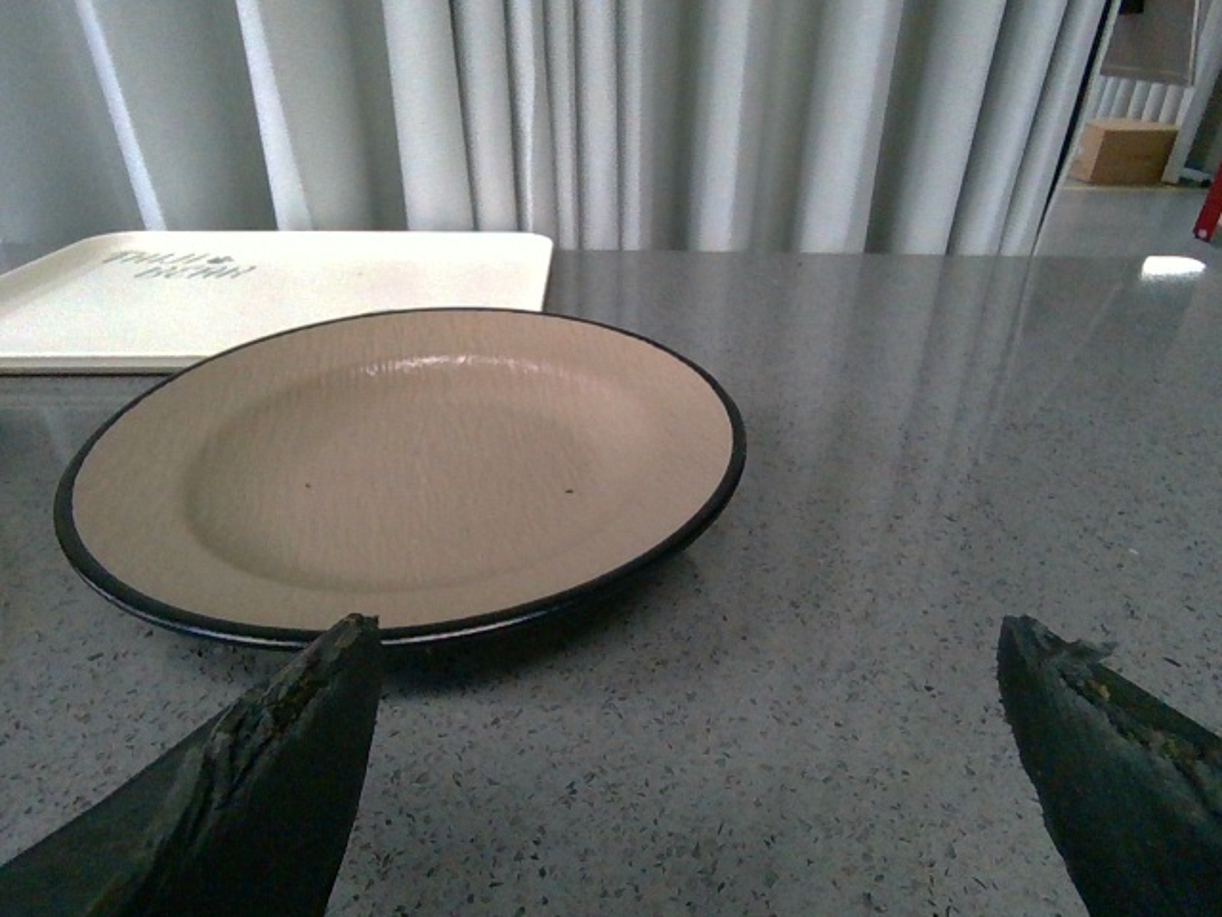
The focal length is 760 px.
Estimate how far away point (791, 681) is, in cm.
22.8
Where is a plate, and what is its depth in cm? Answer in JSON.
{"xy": [443, 472], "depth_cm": 29.1}
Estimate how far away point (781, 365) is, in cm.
44.6
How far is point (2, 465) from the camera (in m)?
0.335
